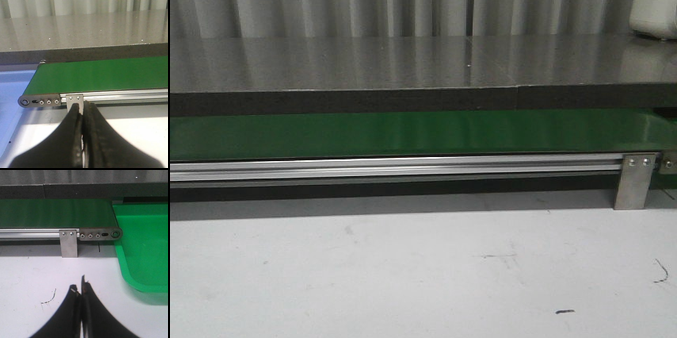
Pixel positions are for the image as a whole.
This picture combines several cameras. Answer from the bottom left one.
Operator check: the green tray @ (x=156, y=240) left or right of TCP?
Right.
